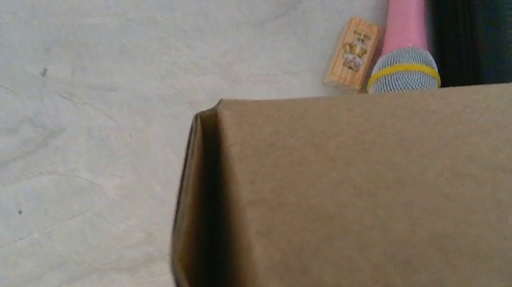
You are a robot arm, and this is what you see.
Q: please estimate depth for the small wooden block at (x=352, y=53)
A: Estimated at 31.2 cm.
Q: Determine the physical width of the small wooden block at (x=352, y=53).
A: I'd say 3.1 cm.
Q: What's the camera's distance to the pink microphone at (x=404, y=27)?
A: Roughly 30.0 cm.
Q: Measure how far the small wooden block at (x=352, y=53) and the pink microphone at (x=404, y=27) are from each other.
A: Looks like 4.3 cm.
